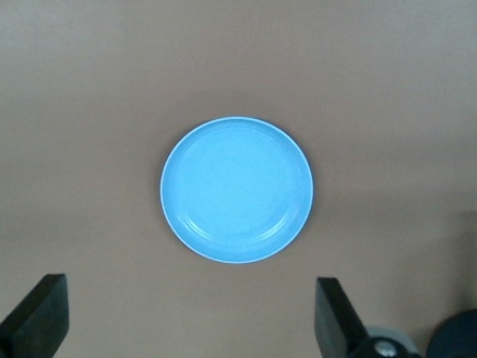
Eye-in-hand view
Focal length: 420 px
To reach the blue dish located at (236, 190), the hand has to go right.
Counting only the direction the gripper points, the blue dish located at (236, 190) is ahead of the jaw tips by 0.397 meters.
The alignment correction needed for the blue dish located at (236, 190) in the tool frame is 0.032 meters to the right and 0.062 meters down.
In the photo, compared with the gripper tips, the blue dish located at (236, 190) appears higher.
